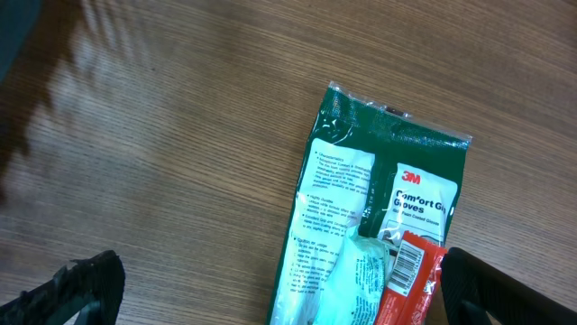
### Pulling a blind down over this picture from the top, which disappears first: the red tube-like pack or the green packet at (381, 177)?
The green packet.

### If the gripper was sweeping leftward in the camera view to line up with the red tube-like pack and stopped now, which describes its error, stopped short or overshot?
Overshot.

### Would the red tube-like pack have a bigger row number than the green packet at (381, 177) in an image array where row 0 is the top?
Yes.

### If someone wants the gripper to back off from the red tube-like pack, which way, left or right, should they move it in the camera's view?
Left.

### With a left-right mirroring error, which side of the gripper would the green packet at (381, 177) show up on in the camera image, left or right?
Left.

